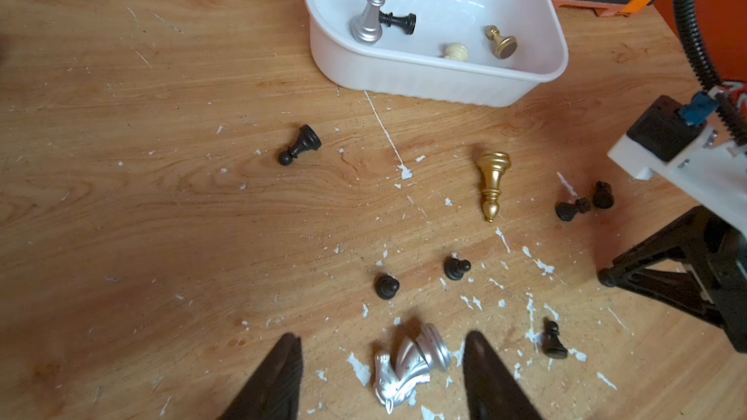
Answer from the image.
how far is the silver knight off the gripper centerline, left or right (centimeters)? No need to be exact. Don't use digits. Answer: right two centimetres
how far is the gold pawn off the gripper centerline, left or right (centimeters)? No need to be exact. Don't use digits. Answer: right thirteen centimetres
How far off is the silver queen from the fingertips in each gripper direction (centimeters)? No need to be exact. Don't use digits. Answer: left zero centimetres, up seven centimetres, forward twenty-five centimetres
